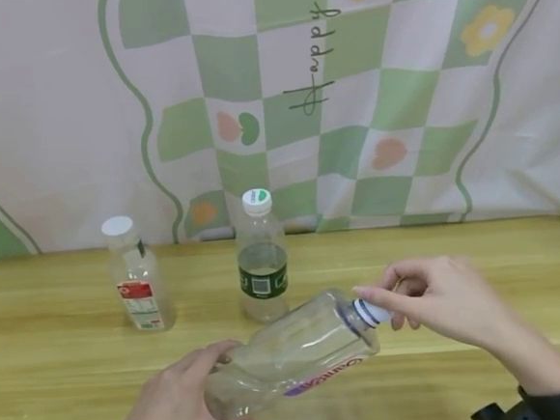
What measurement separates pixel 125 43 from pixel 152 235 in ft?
1.145

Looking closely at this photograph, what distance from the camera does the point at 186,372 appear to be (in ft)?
1.410

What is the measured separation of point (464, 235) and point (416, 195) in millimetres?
127

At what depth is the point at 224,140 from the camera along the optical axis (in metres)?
0.662

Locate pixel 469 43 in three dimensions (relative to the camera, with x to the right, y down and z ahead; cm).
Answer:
(22.1, -21.7, 59.0)

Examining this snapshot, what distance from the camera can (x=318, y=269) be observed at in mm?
736

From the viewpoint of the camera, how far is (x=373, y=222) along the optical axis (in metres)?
0.803

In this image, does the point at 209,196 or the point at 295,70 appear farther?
the point at 209,196

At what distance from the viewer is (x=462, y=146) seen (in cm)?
70.5

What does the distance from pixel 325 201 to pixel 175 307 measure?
1.005 feet

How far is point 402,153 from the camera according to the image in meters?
0.693

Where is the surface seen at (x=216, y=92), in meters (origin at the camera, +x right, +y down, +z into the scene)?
(-0.084, -0.169, 0.614)

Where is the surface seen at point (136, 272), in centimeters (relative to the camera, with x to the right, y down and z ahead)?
(-18.4, 8.9, 57.4)

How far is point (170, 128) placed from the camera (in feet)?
2.092

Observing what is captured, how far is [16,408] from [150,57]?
519 mm

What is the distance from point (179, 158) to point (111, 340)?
31.4cm

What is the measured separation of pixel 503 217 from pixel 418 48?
378 millimetres

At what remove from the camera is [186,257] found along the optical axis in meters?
0.776

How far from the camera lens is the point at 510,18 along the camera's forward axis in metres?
0.577
